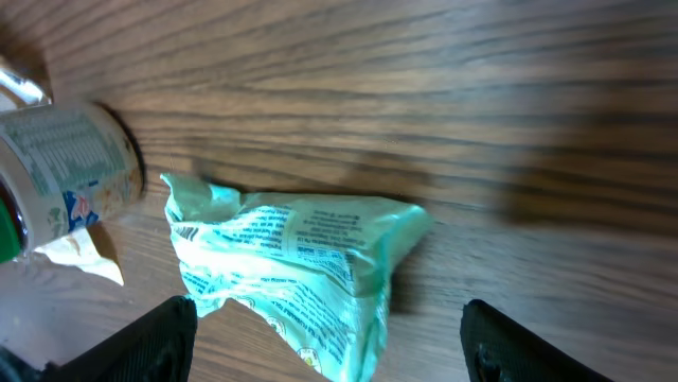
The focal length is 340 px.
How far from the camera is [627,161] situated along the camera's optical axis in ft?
0.293

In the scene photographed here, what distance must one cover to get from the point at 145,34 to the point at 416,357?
189 millimetres

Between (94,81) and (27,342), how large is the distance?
0.569 meters

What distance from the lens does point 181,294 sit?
0.757 ft

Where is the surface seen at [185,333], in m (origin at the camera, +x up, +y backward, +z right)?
(-0.039, -0.092, -0.041)

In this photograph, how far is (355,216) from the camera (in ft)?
0.396

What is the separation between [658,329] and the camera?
0.331ft

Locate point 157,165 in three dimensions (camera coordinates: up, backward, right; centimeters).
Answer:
(1.3, -18.8, -9.8)

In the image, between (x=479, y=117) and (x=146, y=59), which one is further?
(x=146, y=59)

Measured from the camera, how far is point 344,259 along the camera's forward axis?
111mm

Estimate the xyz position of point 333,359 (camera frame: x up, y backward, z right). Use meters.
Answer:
(-0.059, -0.120, -0.001)

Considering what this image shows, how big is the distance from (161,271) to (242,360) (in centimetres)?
8.1

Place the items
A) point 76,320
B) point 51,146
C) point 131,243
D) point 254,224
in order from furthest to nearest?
point 76,320
point 131,243
point 51,146
point 254,224

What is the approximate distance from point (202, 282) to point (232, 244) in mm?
29

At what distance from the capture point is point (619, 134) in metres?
0.088

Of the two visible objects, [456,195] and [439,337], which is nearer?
[456,195]

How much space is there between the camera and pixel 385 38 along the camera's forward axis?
4.19 inches

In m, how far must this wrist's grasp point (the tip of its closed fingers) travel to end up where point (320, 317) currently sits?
0.027

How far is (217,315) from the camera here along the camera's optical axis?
0.717 ft

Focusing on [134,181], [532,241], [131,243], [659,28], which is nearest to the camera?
[659,28]

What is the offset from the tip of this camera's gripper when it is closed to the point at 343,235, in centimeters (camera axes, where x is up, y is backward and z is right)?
(2.0, -2.1, 0.3)

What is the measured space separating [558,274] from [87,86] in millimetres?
242

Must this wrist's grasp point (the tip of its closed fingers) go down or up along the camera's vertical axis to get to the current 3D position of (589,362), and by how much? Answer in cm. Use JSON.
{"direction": "down", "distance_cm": 2.3}

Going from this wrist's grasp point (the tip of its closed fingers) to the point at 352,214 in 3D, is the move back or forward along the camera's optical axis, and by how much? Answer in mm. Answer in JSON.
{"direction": "forward", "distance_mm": 27}

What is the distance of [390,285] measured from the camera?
0.468 ft

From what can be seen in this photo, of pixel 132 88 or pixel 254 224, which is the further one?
pixel 132 88
